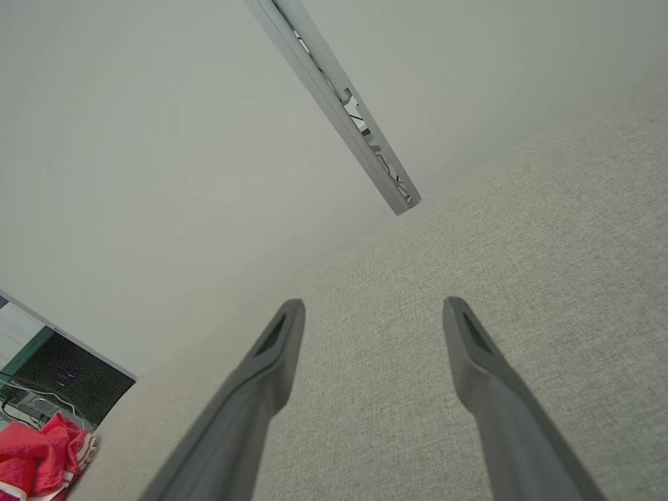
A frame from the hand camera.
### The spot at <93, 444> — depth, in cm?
~52.0cm.

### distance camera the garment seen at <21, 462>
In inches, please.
~18.0in.

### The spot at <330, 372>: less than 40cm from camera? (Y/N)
Y.

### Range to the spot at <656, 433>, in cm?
~11.9cm.

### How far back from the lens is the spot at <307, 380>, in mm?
~282mm.

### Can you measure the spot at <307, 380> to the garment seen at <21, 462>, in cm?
~46.7cm.

